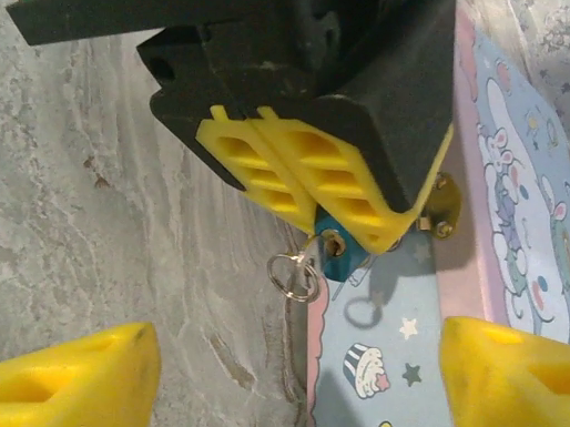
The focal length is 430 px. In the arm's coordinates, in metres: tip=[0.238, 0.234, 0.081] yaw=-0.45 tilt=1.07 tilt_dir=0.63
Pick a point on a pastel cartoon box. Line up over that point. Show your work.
Pastel cartoon box: at (517, 265)
Going straight down, the gripper lands at: (166, 356)
Offset right in the picture ≈ 0.085 m
Offset up in the picture ≈ 0.026 m
Picture right, in the arm's axes = (cos(yaw), sin(yaw)) = (cos(-0.45), sin(-0.45)) = (0.900, -0.435)
Picture up, in the arm's axes = (-sin(yaw), cos(yaw)) = (0.435, 0.900)
Move = offset right × picture right + offset up × picture up = 0.085 × (0.900, -0.435) + 0.026 × (0.435, 0.900) = (0.088, -0.014) m
Goal = tip + move = (0.238, 0.234) + (0.088, -0.014) = (0.326, 0.220) m
Distance to move = √(0.088² + (-0.014)²) = 0.089 m
Already lined up (within 0.02 m)? 0.089 ≥ 0.02, so no
